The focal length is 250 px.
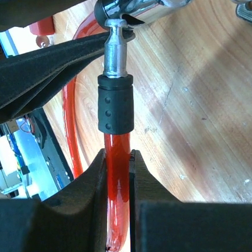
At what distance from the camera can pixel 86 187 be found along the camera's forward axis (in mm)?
89

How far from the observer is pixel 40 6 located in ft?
0.39

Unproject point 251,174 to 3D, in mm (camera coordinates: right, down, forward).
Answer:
(56, 22, 110)

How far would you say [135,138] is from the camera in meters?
0.19

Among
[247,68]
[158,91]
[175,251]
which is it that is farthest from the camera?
[158,91]

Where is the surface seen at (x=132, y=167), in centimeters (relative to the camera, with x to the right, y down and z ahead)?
(0.3, 1.8, 11.4)

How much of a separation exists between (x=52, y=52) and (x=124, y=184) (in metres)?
0.07

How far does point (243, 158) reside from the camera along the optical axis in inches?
4.40

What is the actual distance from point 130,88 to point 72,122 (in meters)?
0.20

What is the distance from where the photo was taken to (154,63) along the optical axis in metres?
0.14

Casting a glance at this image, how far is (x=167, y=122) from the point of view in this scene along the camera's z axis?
15.0 cm

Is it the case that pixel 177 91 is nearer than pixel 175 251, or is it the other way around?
pixel 175 251

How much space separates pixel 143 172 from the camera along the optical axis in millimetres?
106

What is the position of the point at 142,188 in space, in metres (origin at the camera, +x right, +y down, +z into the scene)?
(0.006, 0.022, 0.088)

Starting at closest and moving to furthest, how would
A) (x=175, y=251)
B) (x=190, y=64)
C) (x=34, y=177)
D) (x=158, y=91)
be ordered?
(x=175, y=251) < (x=190, y=64) < (x=158, y=91) < (x=34, y=177)

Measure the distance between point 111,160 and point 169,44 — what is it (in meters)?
0.07

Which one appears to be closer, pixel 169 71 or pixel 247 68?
pixel 247 68

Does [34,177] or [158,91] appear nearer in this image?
[158,91]

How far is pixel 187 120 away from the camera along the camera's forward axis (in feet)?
0.44

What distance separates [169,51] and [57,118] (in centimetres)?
27.3

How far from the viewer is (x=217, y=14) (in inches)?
3.96

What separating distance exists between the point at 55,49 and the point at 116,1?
0.109ft

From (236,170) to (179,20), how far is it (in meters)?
0.08
